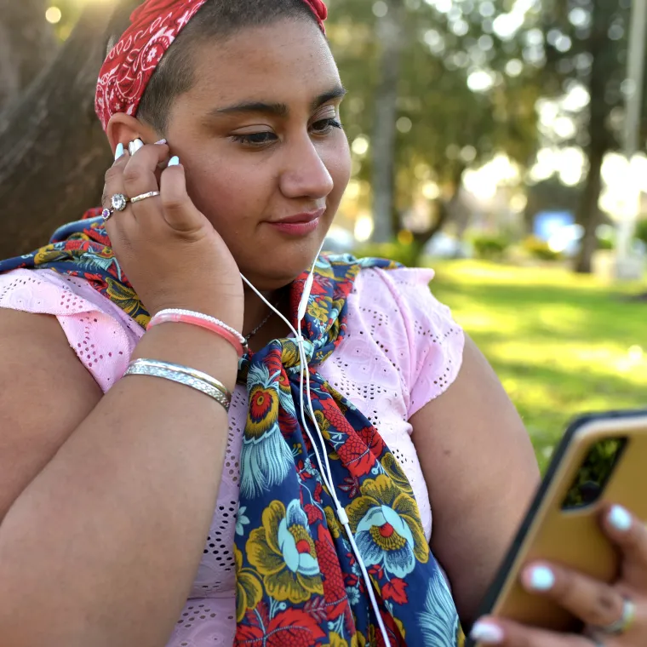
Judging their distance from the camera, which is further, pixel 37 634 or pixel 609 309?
pixel 609 309

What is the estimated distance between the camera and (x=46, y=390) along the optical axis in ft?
5.18

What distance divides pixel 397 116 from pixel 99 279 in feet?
74.2

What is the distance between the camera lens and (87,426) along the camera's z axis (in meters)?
1.48

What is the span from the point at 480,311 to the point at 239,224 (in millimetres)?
13134

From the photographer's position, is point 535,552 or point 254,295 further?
point 254,295

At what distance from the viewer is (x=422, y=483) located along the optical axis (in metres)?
1.94

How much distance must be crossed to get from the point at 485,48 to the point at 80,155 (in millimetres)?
21991

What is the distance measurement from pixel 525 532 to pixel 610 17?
25495 millimetres

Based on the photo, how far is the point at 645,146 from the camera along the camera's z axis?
25641mm

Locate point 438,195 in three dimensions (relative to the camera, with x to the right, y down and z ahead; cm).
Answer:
(417, -467, 2833)

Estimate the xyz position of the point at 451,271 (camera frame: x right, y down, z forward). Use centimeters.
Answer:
(450, -184, 2731)

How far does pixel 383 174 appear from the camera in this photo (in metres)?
17.9

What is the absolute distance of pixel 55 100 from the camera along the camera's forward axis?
2920mm

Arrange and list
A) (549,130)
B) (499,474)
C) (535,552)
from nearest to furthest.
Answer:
(535,552), (499,474), (549,130)

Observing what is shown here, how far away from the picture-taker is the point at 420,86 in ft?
73.3

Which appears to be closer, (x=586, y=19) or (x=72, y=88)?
(x=72, y=88)

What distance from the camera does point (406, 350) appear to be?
210 centimetres

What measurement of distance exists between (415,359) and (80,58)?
176 cm

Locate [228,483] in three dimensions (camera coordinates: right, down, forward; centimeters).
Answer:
(-21, 35, 171)

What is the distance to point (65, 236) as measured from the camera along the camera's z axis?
7.22ft

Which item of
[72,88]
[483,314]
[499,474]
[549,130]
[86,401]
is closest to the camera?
[86,401]

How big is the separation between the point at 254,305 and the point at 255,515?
656 millimetres
